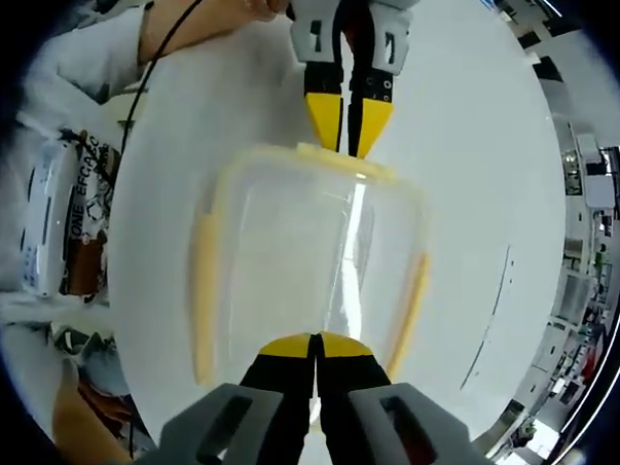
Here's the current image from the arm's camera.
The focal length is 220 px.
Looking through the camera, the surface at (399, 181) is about 0.205 m away.
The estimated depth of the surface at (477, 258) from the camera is 0.235 m.
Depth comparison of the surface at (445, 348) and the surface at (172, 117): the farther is the surface at (445, 348).
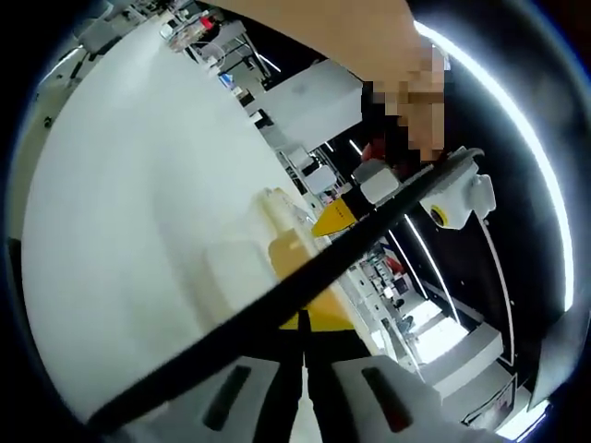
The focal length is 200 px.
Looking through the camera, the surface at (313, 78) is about 2.723 m away.
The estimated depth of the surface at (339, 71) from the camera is 2.638 m.
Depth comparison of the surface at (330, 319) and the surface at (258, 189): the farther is the surface at (258, 189).
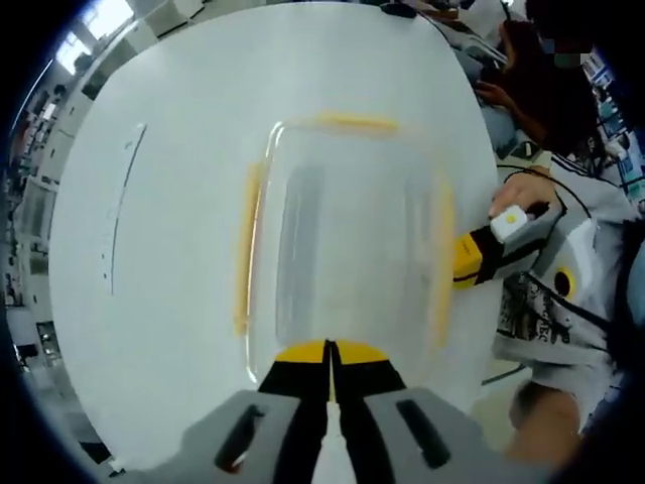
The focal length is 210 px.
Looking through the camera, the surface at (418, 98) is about 0.216 m away.
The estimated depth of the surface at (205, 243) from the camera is 0.198 m.
